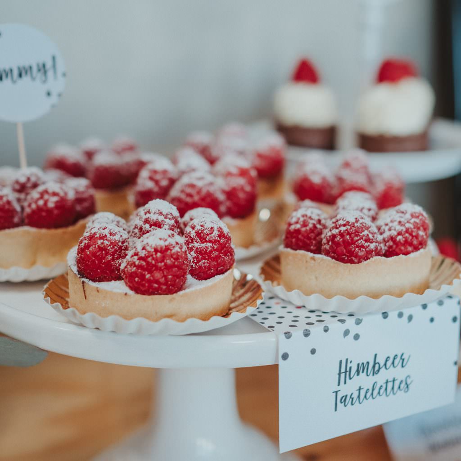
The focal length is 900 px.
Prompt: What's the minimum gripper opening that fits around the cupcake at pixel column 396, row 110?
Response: 55 millimetres

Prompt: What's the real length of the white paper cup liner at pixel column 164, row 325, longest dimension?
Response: 85 millimetres

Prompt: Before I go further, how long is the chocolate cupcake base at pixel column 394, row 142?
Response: 51 millimetres

